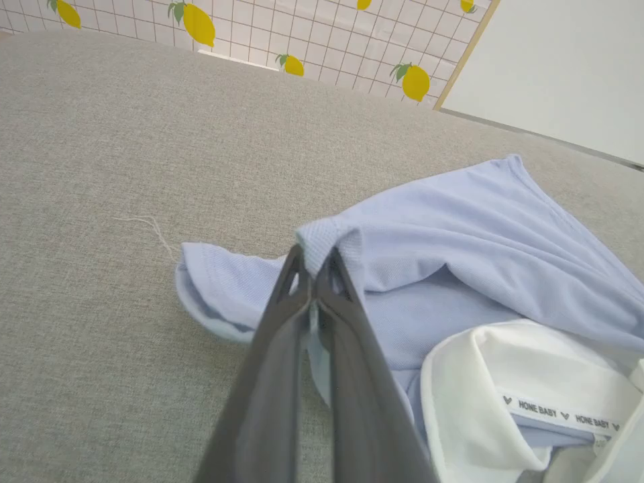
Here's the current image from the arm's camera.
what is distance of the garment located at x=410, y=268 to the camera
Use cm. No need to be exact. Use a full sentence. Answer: The garment located at x=410, y=268 lies at roughly 22 cm from the camera.
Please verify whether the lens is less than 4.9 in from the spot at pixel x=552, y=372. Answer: nope
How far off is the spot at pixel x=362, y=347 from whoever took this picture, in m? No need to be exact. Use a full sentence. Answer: The distance from the camera to the spot at pixel x=362, y=347 is 0.07 m.
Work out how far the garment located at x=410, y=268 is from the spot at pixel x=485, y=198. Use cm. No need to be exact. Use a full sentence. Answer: The 3D distance between the garment located at x=410, y=268 and the spot at pixel x=485, y=198 comes to 14 cm.
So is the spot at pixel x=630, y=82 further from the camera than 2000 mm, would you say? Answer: nope
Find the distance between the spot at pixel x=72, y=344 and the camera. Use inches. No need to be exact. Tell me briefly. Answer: The spot at pixel x=72, y=344 sits 6 in from the camera.
